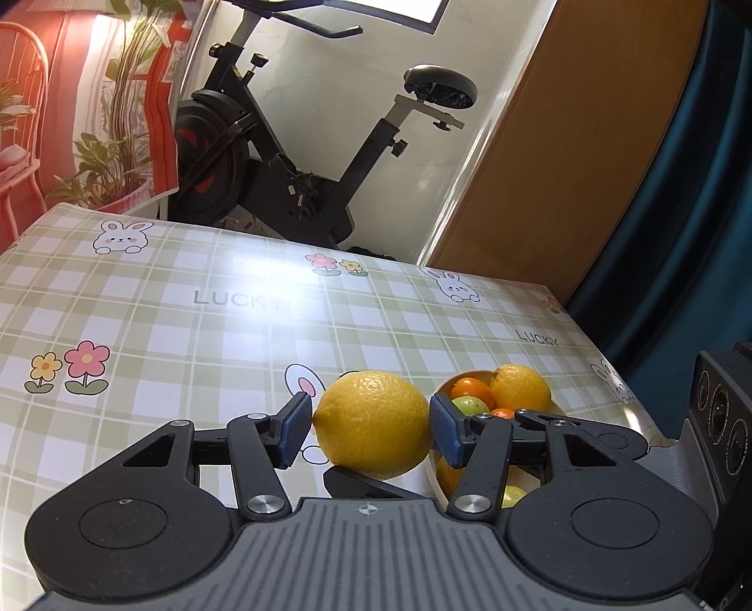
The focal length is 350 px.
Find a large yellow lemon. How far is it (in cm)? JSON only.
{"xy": [372, 427], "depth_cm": 13.8}
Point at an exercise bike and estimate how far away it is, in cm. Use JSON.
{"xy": [304, 207], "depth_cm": 102.6}
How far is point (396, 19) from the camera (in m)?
0.912
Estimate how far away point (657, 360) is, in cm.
46.4
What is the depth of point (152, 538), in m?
0.043
